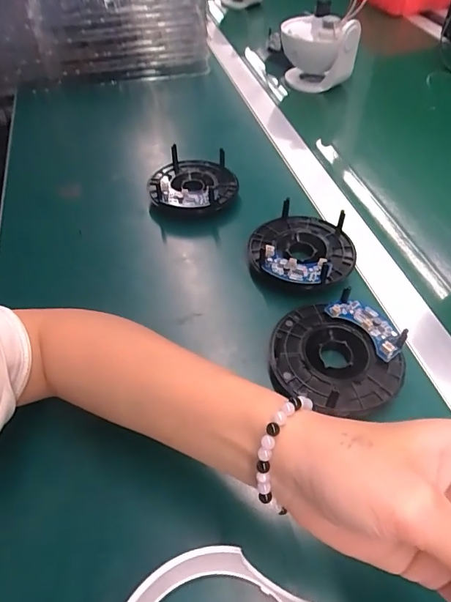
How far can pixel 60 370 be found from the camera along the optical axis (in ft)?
0.879

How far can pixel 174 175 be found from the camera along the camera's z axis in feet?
1.599

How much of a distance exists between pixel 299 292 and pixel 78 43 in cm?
56.7

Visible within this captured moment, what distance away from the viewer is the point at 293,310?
354mm

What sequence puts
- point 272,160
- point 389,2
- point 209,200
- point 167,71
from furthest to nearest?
point 389,2
point 167,71
point 272,160
point 209,200

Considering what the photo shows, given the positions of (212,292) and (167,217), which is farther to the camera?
(167,217)

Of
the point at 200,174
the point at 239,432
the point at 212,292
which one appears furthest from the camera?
the point at 200,174

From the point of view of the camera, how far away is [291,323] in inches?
13.67

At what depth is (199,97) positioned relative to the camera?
691mm

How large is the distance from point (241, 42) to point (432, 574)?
4.366ft

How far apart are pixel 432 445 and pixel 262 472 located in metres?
0.067

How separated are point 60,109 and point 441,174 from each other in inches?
32.51

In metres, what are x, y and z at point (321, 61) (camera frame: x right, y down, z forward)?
(0.157, -0.392, 0.681)

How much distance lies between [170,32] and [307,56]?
0.740 feet

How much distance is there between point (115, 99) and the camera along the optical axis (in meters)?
0.695

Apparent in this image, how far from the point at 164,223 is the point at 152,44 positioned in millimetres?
352

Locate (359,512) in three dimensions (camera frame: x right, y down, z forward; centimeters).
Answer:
(4.5, 7.1, 14.0)

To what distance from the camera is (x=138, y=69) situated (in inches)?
26.73

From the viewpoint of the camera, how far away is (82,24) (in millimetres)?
602

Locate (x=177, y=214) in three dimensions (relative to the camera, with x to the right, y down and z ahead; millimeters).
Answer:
(-52, -94, 454)

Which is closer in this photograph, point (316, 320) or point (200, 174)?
point (316, 320)

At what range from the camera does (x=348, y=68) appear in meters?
0.686
